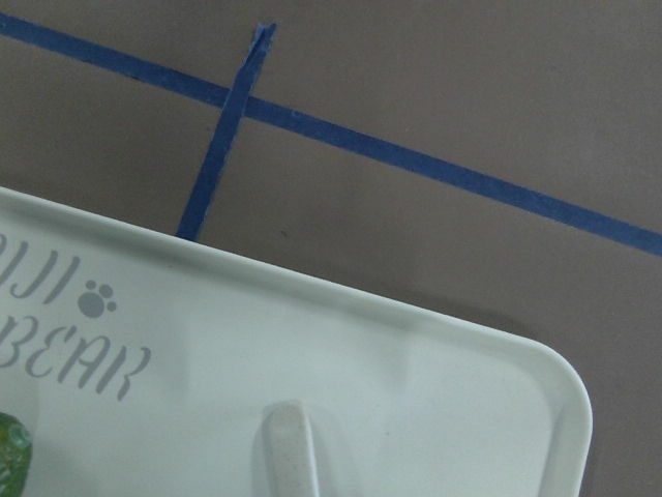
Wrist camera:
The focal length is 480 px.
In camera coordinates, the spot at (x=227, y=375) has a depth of 20.5 centimeters.
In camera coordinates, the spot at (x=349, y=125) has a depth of 21.9 centimeters.
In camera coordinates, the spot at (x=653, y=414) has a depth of 21.1 centimeters.
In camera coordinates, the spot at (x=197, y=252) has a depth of 20.3 centimeters.
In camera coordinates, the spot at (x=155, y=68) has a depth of 21.8 centimeters.
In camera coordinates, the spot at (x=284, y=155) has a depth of 21.6 centimeters.
